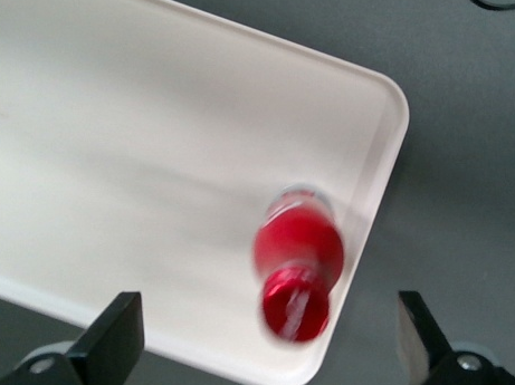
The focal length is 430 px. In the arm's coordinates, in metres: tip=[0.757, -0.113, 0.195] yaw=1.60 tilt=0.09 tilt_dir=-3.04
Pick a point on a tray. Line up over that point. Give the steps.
Tray: pixel (98, 140)
Spot straight below the gripper: (276, 243)
Gap right in the picture ~ -0.145 m
Gap up in the picture ~ 0.058 m
Picture right, in the arm's axes = (cos(yaw), sin(yaw)) = (cos(1.60), sin(1.60)) = (-0.029, 1.000)
Picture up, in the arm's axes = (-sin(yaw), cos(yaw)) = (-1.000, -0.029)
Move = gap right * picture right + gap up * picture up = -0.145 * (-0.029, 1.000) + 0.058 * (-1.000, -0.029) = (-0.054, -0.147) m
New position = tip + move = (0.757, -0.113) + (-0.054, -0.147) = (0.703, -0.260) m
Distance to move = sqrt((-0.054)**2 + (-0.147)**2) = 0.157 m
Lined up before the move (within 0.02 m)? 0.157 >= 0.02, so no
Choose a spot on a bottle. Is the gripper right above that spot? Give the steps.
Bottle: pixel (297, 263)
Spot straight below the gripper: (276, 243)
Gap right in the picture ~ 0.012 m
Gap up in the picture ~ -0.005 m
Picture right, in the arm's axes = (cos(yaw), sin(yaw)) = (cos(1.60), sin(1.60)) = (-0.029, 1.000)
Picture up, in the arm's axes = (-sin(yaw), cos(yaw)) = (-1.000, -0.029)
Move = gap right * picture right + gap up * picture up = 0.012 * (-0.029, 1.000) + (-0.005) * (-1.000, -0.029) = (0.005, 0.012) m
New position = tip + move = (0.757, -0.113) + (0.005, 0.012) = (0.762, -0.101) m
Distance to move = sqrt(0.005**2 + 0.012**2) = 0.013 m
Lined up (within 0.02 m)? 0.013 < 0.02, so yes
